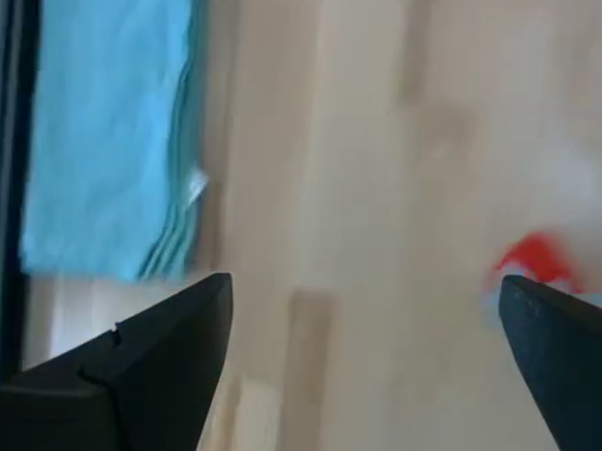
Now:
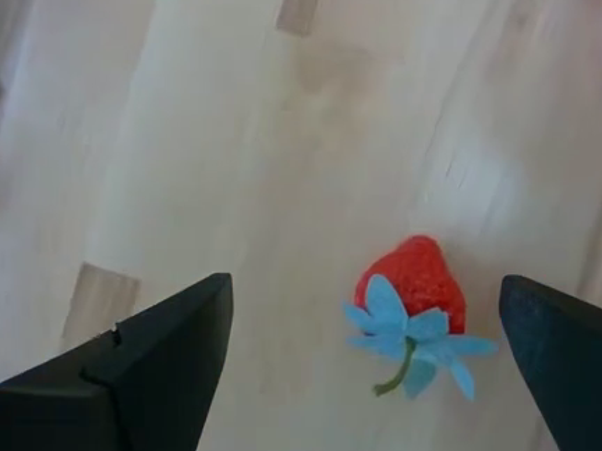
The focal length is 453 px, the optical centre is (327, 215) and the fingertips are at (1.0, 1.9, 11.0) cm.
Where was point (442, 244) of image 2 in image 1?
[553, 235]
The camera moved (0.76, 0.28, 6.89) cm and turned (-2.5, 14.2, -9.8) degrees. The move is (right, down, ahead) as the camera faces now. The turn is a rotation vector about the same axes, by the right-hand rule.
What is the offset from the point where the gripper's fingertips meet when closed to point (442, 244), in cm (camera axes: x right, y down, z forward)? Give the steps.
In image 1: (553, 235)
Lens distortion: small
Corrected for the turn = (553, 235) rotated by (2.5, -14.2, 9.8) degrees = (422, 240)
Parallax in x = 422 - 442 = -20 px
Pixels from centre = 422 - 327 = 95 px
Depth = (focal length * move right - pixels from centre * move ahead) / parallax = (453 * 0.76 - 95 * 6.89) / (-20) = (344.28 - 654.55) / (-20) = -310.27 / (-20) = 15.5 cm
Right of the camera = (x - centre x) * depth / focal length = (442 - 327) * 15.5 / 453 = 3.9 cm
Down from the camera = (y - centre y) * depth / focal length = (244 - 215) * 15.5 / 453 = 1.0 cm
From the fingertips = (right, down, depth) - fingertips = (3.9, 1.0, 15.5) - (1.0, 1.9, 11.0) = (2.9, -0.9, 4.5) cm
Would the fingertips close on that exact spot? no
